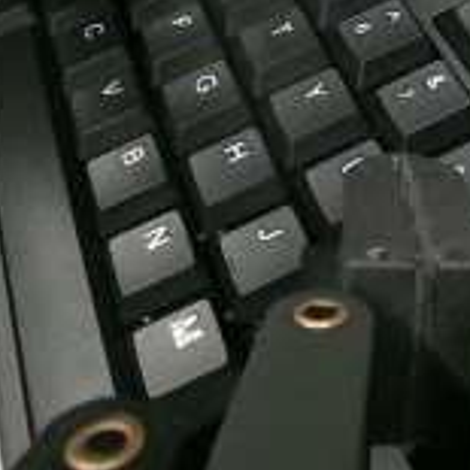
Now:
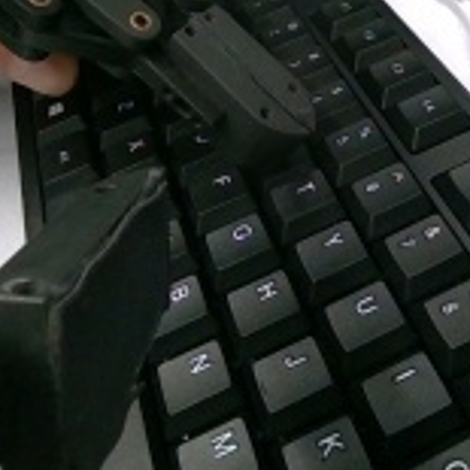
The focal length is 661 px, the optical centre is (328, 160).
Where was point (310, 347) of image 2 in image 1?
[288, 217]
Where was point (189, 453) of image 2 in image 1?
[148, 338]
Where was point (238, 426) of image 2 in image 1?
[204, 307]
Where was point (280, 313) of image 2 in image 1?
[252, 178]
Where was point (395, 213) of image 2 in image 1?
[390, 59]
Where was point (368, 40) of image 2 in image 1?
out of view
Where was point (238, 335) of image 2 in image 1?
[203, 203]
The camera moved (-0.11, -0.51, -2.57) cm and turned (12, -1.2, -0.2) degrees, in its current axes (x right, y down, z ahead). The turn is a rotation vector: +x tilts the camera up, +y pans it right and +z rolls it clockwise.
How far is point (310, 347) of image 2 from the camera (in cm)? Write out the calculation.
Same point in image 1: (288, 217)
Lens distortion: small
With the camera's turn undone = (288, 217) rotated by (-12, 1.2, 0.2) degrees = (300, 361)
Shift in y = 361 - 347 = 14 px
Pixels from centre = 361 - 160 = 201 px
Depth = (focal length * move down - pixels from centre * move ahead) / shift = (661 * (-0.51) - 201 * (-2.57)) / 14 = (-337.11 - (-516.57)) / 14 = 179.46 / 14 = 12.8 cm
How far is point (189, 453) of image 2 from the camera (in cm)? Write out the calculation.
Same point in image 1: (148, 338)
Lens distortion: small
With the camera's turn undone = (148, 338) rotated by (-12, 1.2, 0.2) degrees = (147, 496)
Shift in y = 496 - 453 = 43 px
Pixels from centre = 496 - 160 = 336 px
Depth = (focal length * move down - pixels from centre * move ahead) / shift = (661 * (-0.51) - 336 * (-2.57)) / 43 = (-337.11 - (-863.52)) / 43 = 526.41 / 43 = 12.2 cm
